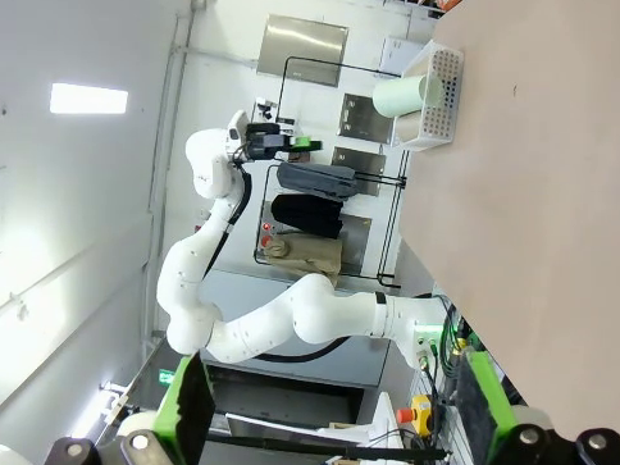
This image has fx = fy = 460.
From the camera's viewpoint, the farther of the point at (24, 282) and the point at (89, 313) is the point at (89, 313).
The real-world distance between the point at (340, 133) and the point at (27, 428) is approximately 10.9 feet.
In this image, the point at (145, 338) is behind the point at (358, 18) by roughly 2.0 feet.
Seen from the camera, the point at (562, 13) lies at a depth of 1.6 feet.
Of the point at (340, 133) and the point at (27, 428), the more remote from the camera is the point at (340, 133).
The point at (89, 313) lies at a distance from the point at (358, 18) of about 10.7 feet.
